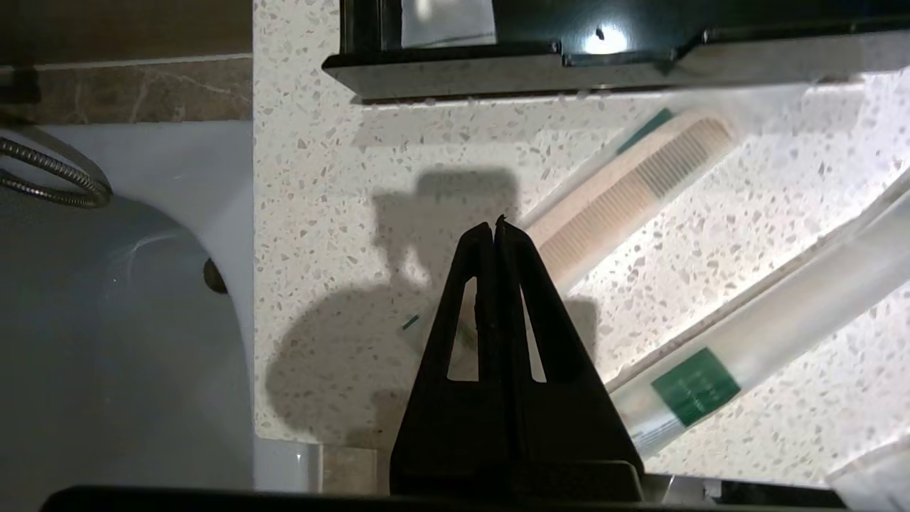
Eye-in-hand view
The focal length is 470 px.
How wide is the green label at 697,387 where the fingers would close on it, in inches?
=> Approximately 1.1 inches.
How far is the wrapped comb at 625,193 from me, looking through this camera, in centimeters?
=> Approximately 19.9 centimeters.
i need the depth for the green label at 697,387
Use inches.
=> Approximately 7.4 inches.
